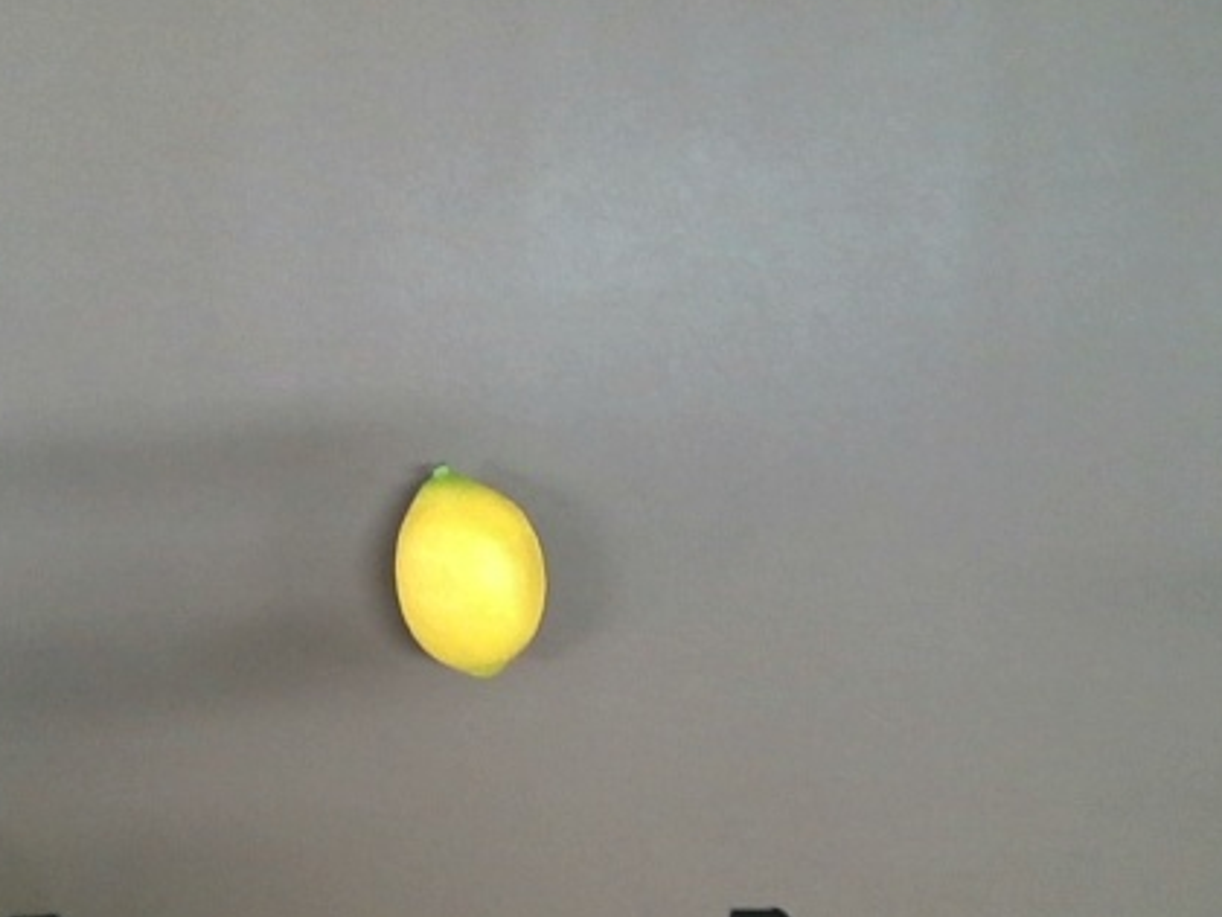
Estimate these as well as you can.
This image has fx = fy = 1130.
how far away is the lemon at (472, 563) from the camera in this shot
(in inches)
18.4 inches
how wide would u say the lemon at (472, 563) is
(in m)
0.069 meters
